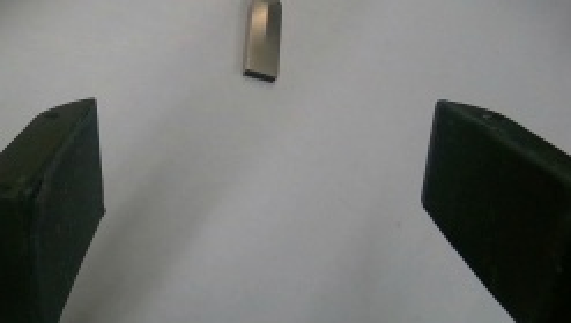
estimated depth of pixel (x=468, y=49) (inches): 9.2
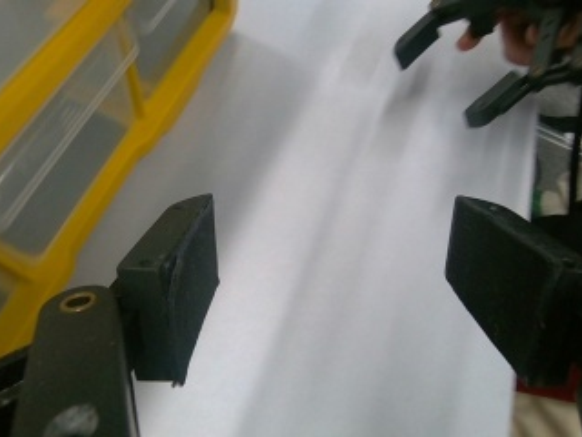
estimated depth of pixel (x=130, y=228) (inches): 10.2
